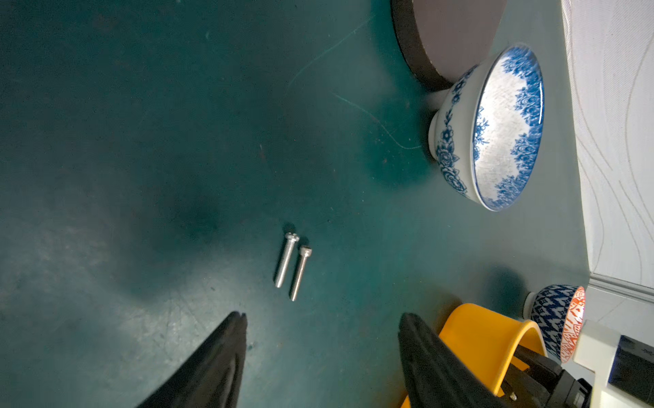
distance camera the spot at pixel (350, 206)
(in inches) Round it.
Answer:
The camera is 7 inches from the spot at pixel (350, 206).
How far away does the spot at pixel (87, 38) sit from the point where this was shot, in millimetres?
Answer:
Somewhere near 92 millimetres.
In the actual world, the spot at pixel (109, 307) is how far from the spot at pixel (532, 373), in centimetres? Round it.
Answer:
My estimate is 37 centimetres.
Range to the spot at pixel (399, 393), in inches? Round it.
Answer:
I'd estimate 9 inches.
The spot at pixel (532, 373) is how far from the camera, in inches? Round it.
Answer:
About 10 inches.
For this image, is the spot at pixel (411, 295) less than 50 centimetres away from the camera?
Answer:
Yep.
